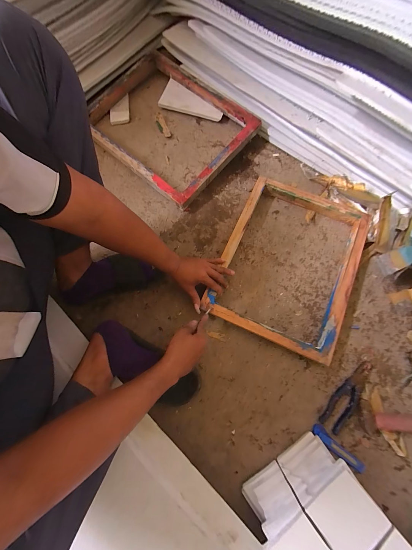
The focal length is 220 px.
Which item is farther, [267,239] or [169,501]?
[267,239]

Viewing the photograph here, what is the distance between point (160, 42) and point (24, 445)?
110.3 cm

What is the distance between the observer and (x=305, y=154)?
2.294ft

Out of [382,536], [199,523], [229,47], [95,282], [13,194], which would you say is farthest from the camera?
[229,47]

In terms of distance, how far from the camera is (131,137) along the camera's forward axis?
29.73 inches

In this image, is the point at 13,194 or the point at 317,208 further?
the point at 317,208

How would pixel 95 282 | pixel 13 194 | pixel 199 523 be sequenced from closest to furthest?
pixel 13 194, pixel 199 523, pixel 95 282

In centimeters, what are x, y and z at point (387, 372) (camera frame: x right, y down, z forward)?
(46.2, 25.0, 55.7)

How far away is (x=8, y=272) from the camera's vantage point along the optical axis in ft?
0.977

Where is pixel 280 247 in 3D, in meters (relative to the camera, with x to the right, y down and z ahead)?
(0.224, -0.082, 0.656)

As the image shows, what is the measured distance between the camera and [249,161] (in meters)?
0.737

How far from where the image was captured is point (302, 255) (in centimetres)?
64.8

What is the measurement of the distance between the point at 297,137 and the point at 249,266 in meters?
0.432

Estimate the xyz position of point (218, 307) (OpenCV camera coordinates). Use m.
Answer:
(0.034, 0.086, 0.577)

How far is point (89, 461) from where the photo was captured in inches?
10.86

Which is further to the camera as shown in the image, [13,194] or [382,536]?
[382,536]

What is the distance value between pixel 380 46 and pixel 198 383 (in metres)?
0.854

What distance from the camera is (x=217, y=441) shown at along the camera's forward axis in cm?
53.0

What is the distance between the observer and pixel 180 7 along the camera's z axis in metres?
0.689

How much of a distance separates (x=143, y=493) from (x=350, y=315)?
64.6cm

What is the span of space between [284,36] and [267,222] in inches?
18.61

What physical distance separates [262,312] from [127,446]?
17.41 inches

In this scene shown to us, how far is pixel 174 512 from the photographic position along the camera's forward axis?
1.446ft
